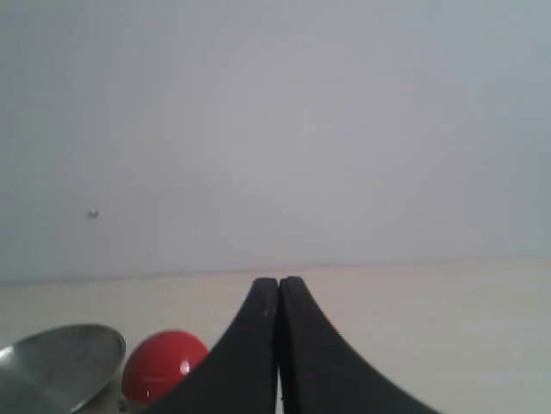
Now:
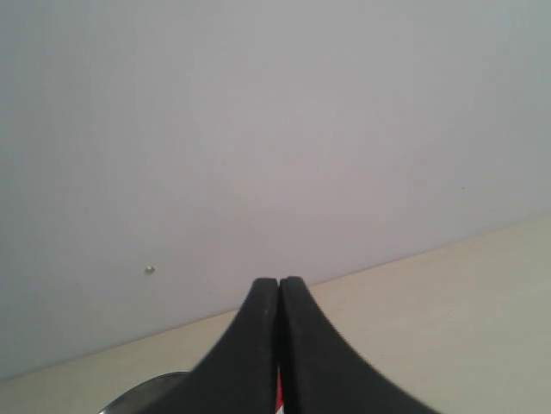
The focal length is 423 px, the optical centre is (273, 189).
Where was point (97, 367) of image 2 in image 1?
[12, 299]
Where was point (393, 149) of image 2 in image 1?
[366, 162]
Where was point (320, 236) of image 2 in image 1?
[274, 226]
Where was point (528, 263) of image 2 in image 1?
[458, 300]
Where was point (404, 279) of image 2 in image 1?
[342, 286]
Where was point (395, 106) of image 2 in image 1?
[380, 122]
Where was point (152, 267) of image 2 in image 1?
[96, 211]
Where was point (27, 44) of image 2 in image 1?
out of view
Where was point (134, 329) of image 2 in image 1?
[61, 269]
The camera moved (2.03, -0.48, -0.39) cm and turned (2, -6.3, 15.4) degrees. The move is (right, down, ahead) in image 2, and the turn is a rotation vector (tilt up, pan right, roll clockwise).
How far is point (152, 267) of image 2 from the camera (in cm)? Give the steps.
In image 1: (96, 211)
Lens distortion: small
Without the rotation = (96, 211) rotated by (-2, 6.3, -15.4) degrees = (161, 263)
Shift in x = 161 - 152 = 9 px, too small to triangulate
Depth ~ 75.6 cm
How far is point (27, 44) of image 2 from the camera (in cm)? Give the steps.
In image 1: out of view, so can't triangulate
Depth ~ 65.5 cm
